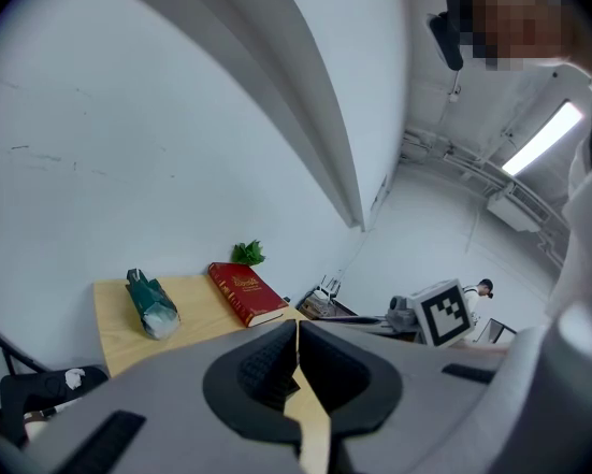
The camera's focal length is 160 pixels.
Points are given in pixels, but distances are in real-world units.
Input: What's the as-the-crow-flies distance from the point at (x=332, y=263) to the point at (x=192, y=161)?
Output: 231.4 centimeters
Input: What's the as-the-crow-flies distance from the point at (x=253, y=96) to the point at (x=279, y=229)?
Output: 60.5 centimeters
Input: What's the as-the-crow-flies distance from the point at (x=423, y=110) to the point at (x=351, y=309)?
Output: 324.8 centimeters
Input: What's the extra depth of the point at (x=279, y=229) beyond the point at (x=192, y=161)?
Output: 49.5 centimeters
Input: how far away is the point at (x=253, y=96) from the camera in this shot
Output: 38.6 centimeters
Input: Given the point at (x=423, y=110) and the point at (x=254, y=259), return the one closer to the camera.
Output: The point at (x=254, y=259)
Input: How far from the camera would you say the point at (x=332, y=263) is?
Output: 243.4 centimeters
